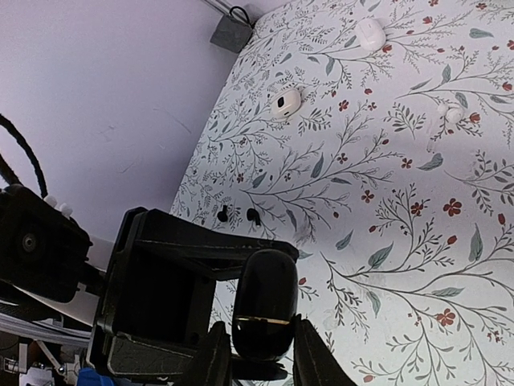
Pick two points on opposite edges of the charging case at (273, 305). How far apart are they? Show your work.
Actual size ≈ 2.1 cm
Edge pixels: (235, 300), (296, 309)
Apparent size = sqrt((296 - 235)^2 + (309 - 300)^2) = 62 px
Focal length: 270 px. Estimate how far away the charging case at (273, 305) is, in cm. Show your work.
Depth = focal length * actual size / apparent size = 270 * 2.1 / 62 = 9.1 cm
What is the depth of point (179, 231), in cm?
13.4
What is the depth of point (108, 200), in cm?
61.1
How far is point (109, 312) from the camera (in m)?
0.115
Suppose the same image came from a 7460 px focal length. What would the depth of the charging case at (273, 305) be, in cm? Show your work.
Depth = focal length * actual size / apparent size = 7460 * 2.1 / 62 = 252.7 cm
